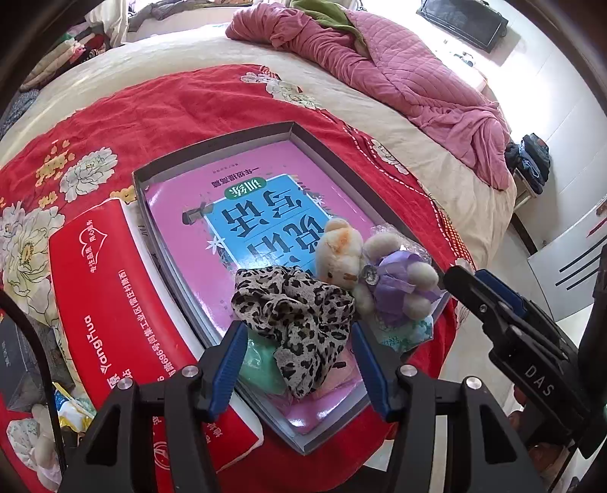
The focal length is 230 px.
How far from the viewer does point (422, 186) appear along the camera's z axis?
325 mm

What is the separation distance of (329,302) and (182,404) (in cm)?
12.4

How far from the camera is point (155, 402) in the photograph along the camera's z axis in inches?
2.40

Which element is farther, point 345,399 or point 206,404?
point 345,399

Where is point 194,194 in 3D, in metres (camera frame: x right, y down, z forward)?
(-0.114, -0.076, 0.224)

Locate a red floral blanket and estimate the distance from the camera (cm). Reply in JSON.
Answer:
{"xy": [152, 102], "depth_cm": 29.0}

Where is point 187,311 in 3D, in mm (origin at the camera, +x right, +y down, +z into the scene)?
(-81, 33, 150)

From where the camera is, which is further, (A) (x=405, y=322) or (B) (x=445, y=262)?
(B) (x=445, y=262)

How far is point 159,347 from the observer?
0.093 meters

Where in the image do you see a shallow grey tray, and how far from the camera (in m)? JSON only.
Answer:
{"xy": [213, 146], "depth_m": 0.239}

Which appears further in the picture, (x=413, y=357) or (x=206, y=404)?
(x=413, y=357)

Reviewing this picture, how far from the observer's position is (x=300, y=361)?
0.391 feet

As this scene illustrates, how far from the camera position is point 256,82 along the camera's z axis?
0.382 m

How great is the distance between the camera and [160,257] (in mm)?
163

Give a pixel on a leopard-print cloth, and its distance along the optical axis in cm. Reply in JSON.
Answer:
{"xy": [300, 311], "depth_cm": 13.5}

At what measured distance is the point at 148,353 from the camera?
0.089 metres

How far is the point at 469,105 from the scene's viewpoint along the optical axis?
47.8 cm

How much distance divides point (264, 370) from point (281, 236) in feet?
0.439

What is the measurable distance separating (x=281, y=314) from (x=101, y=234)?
0.410 feet

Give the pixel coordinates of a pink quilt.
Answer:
[398,68]

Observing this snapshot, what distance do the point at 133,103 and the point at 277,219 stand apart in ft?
1.323
